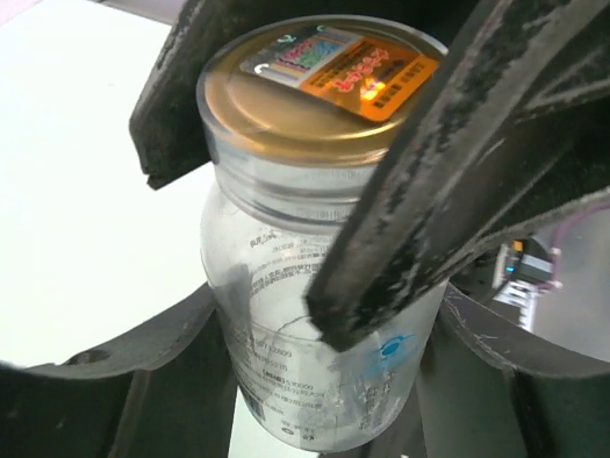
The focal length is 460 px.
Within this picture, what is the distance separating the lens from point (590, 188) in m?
0.08

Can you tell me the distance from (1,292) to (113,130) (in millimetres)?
252

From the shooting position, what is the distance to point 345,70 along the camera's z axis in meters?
0.07

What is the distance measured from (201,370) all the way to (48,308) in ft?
1.50

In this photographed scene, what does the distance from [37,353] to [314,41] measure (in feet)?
1.57

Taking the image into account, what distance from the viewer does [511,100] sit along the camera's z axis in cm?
5.6

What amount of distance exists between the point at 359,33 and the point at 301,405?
80 mm

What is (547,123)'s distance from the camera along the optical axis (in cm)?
7.8

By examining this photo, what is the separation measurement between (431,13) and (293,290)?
8.3 cm

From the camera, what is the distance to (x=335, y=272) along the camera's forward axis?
61 mm

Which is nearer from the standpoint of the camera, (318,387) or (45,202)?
(318,387)

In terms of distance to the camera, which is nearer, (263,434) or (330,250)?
(330,250)

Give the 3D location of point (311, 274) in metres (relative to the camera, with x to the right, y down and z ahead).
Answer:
(0.001, 0.008, 0.079)

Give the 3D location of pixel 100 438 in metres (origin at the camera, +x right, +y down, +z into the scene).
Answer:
(-0.026, 0.027, 0.060)

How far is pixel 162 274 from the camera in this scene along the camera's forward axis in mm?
509

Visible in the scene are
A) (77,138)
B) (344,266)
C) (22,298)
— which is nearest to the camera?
(344,266)

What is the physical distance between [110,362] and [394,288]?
0.167 feet

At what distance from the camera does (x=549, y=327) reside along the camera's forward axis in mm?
486

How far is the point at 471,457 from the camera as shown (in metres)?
0.08

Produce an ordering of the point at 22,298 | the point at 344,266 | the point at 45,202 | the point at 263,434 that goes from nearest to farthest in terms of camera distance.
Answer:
the point at 344,266 → the point at 263,434 → the point at 22,298 → the point at 45,202

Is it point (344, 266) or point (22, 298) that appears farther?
point (22, 298)

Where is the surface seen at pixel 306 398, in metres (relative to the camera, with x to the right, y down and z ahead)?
(0.000, 0.038, 0.103)

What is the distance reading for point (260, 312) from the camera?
0.09 meters
